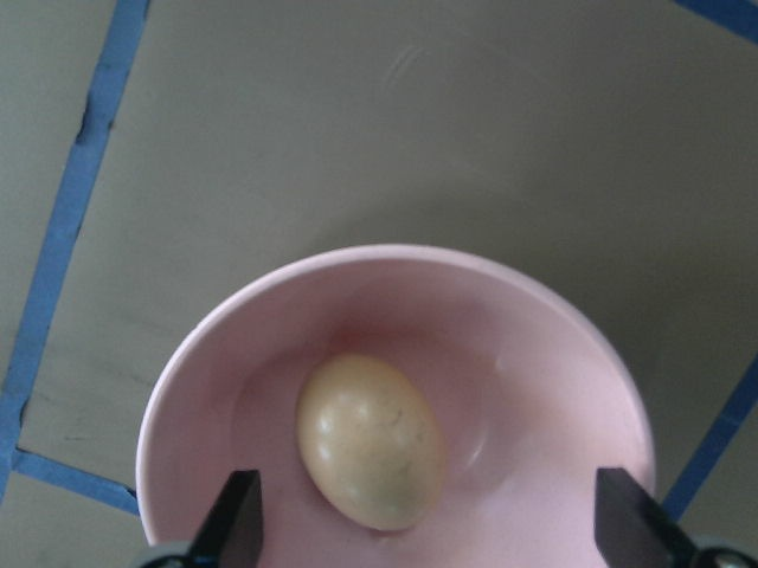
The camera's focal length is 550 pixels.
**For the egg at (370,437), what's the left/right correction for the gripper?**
left 16 millimeters

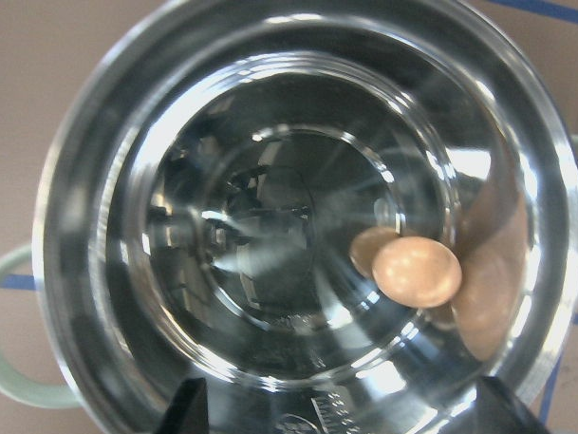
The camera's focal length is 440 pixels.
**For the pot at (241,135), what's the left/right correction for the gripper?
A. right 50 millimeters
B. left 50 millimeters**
B

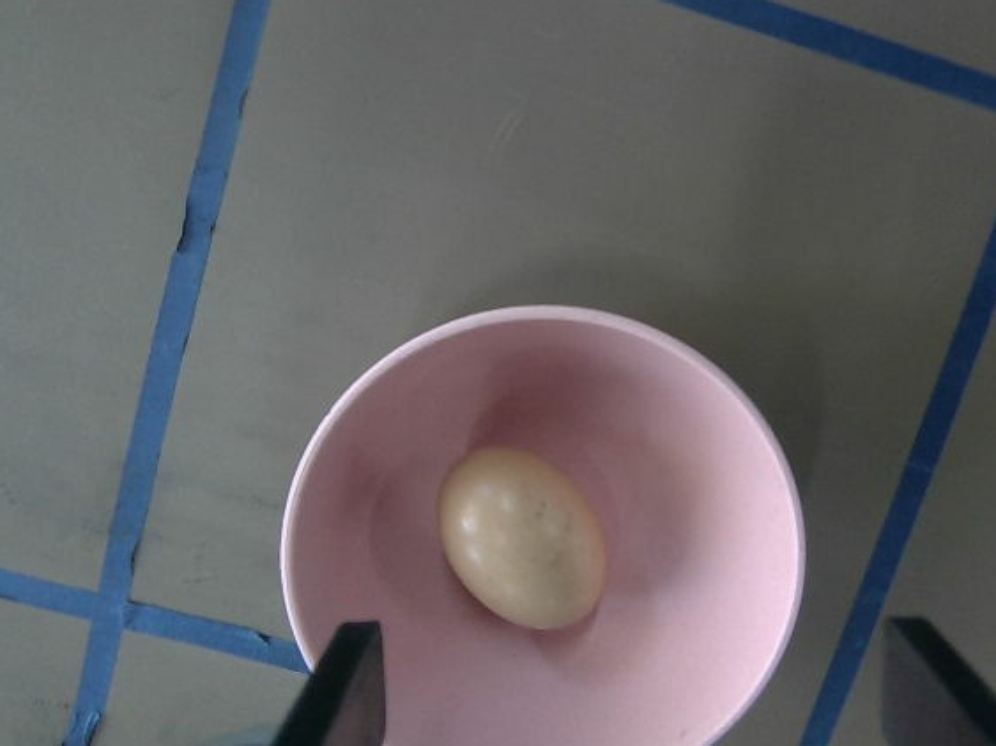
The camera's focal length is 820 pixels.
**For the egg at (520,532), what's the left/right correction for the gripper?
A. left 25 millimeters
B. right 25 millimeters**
A

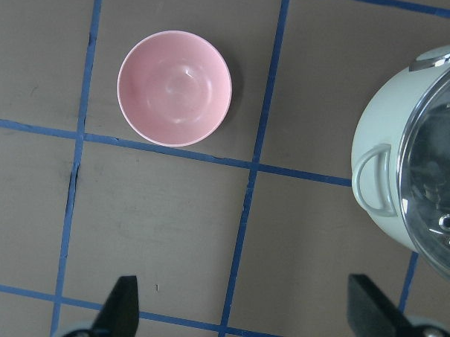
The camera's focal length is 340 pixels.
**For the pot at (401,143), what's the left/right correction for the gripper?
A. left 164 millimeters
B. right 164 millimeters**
B

